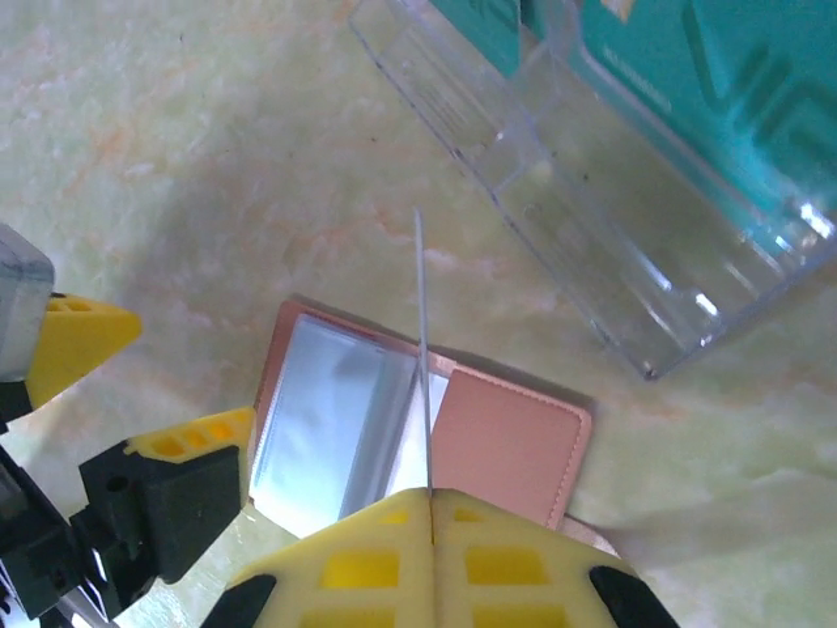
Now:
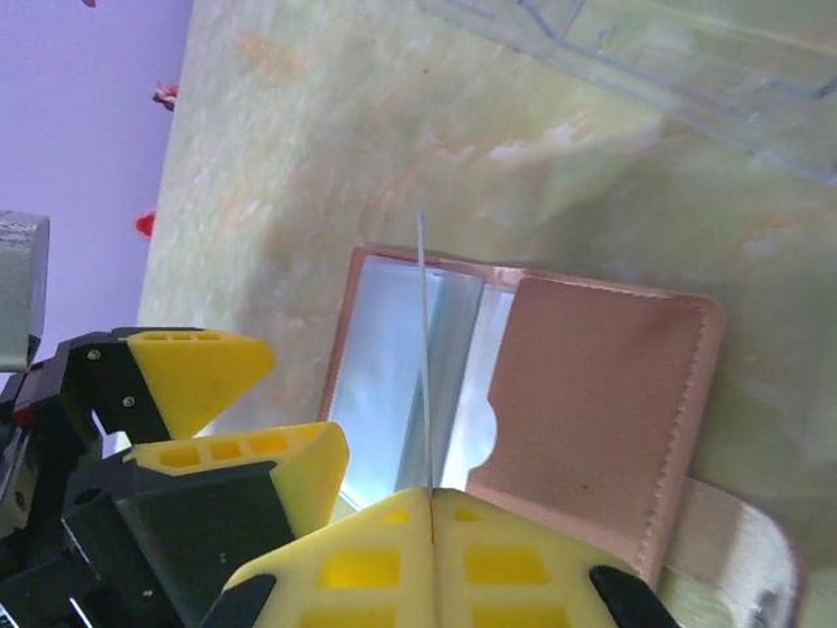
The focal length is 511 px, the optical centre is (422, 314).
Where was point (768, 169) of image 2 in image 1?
[610, 361]
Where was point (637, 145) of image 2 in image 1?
[538, 305]
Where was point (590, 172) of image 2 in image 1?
[502, 308]
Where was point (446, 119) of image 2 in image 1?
[389, 199]
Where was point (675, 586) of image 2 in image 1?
hidden
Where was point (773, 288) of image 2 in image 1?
[596, 434]
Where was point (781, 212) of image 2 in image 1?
[610, 391]
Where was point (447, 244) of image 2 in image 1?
[376, 311]
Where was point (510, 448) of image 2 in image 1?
hidden
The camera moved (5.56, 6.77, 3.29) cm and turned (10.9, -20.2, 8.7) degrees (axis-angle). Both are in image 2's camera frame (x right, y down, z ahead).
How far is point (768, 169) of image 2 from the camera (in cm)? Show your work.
In image 1: (610, 361)
Lens distortion: small
Without the rotation = (610, 361) rotated by (-10.9, 20.2, -8.7) degrees = (885, 432)
Disparity in y = 432 - 169 = 263 px
Pixels from centre = 432 - 314 = 118 px
Depth = (focal length * move down - pixels from centre * move ahead) / disparity = (511 * 6.77 - 118 * 3.29) / 263 = (3459.47 - 388.22) / 263 = 3071.25 / 263 = 11.7 cm
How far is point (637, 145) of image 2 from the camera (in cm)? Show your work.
In image 1: (538, 305)
Lens distortion: small
Without the rotation = (538, 305) rotated by (-10.9, 20.2, -8.7) degrees = (761, 374)
Disparity in y = 374 - 145 = 229 px
Pixels from centre = 374 - 314 = 60 px
Depth = (focal length * move down - pixels from centre * move ahead) / disparity = (511 * 6.77 - 60 * 3.29) / 229 = (3459.47 - 197.4) / 229 = 3262.07 / 229 = 14.2 cm
